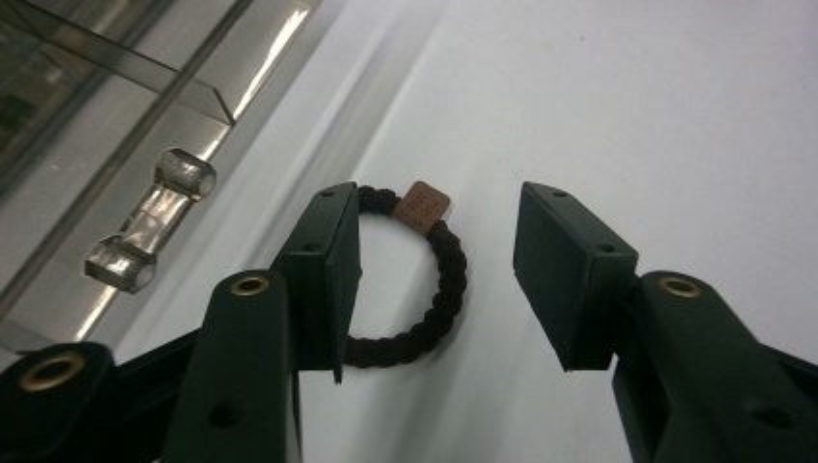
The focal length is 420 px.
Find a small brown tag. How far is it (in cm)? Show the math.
Location: (425, 205)
Opposite edges: (406, 197), (440, 219)
Size in the image = √((440 - 406)² + (219 - 197)²) = 40 px
Physical size ≈ 1.4 cm
Distance from the camera = focal length · physical size / size in the image = 420 · 1.4 / 40 = 14.7 cm
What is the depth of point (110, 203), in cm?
14.4
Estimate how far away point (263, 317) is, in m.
0.066
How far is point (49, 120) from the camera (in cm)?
15.0
